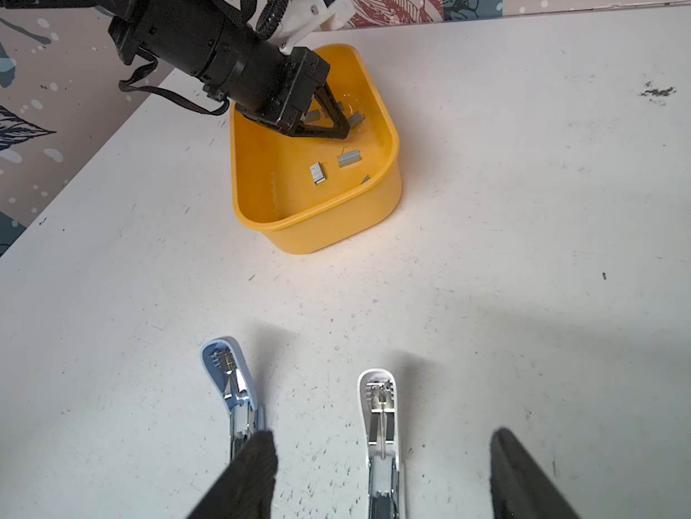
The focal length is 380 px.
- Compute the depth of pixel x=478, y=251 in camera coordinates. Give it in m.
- Roughly 0.315 m.
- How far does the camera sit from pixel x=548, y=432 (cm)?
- I'd estimate 23.7 cm.
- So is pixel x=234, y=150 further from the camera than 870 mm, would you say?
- nope
